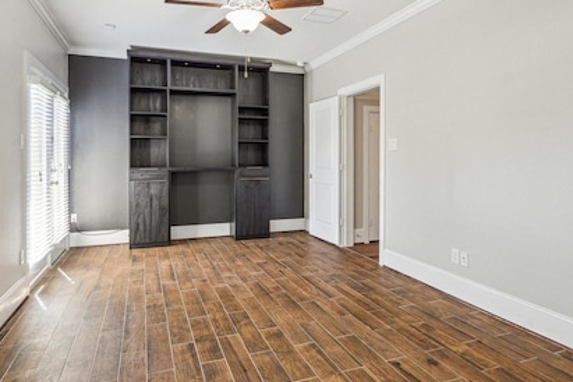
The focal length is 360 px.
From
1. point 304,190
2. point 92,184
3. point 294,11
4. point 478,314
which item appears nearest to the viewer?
point 478,314

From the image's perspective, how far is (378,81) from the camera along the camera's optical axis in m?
4.21

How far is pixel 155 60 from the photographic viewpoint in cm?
510

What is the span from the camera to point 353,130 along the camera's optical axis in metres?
5.13

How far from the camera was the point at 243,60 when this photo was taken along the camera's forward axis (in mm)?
5462

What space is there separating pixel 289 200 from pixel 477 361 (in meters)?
4.15

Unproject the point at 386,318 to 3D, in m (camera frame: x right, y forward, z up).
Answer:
(0.77, 2.92, -0.97)

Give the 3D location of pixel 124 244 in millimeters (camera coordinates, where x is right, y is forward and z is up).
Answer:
(-2360, 5209, -763)

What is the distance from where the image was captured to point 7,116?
105 inches

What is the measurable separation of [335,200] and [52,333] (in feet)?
11.9

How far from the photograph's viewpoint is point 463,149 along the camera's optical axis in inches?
126

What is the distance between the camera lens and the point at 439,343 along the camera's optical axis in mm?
2545

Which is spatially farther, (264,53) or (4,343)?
(264,53)

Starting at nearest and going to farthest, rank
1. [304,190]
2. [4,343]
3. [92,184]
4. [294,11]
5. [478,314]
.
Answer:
[4,343], [478,314], [294,11], [92,184], [304,190]

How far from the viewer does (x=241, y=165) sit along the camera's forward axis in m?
5.82

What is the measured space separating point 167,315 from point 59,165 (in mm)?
2587

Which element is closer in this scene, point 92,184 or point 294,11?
point 294,11

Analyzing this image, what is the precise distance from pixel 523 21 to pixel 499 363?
7.62 feet

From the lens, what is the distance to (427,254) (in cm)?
368

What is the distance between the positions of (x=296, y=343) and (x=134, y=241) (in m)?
3.31

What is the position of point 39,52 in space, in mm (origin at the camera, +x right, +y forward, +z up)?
(-2529, 3473, 1423)

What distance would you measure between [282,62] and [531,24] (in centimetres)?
380

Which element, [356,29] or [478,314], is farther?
[356,29]
